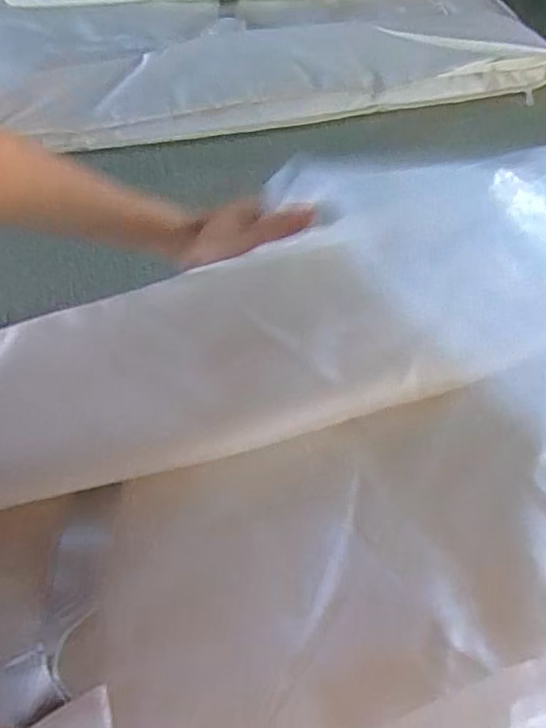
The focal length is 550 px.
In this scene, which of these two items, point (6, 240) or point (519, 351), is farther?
point (6, 240)

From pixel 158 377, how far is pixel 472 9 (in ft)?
2.488

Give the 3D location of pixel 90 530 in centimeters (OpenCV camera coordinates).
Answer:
(-9.5, 8.6, 30.6)

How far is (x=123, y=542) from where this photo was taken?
300mm

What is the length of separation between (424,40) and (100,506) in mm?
675

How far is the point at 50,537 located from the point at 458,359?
0.764ft

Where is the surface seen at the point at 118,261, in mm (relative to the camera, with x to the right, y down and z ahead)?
(-142, -97, 516)

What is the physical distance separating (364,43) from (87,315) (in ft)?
1.865

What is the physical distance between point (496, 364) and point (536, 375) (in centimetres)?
2.2

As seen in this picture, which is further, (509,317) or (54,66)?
(54,66)

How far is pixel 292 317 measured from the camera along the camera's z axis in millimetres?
318

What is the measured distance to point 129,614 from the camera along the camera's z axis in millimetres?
283

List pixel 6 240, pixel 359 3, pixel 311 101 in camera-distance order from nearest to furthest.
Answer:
pixel 6 240 → pixel 311 101 → pixel 359 3

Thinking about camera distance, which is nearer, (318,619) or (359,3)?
(318,619)

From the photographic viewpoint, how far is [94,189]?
1.294 ft

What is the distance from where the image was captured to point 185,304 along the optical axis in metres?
0.330

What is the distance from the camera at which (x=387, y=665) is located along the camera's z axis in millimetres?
235

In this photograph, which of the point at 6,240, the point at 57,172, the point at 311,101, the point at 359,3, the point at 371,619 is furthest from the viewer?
the point at 359,3

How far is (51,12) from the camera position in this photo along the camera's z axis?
28.37 inches

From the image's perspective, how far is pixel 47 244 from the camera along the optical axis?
517 mm

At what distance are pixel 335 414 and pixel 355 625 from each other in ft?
0.315

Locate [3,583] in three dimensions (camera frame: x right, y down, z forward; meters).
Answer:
(-0.134, 0.108, 0.298)

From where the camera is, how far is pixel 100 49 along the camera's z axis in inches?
27.03
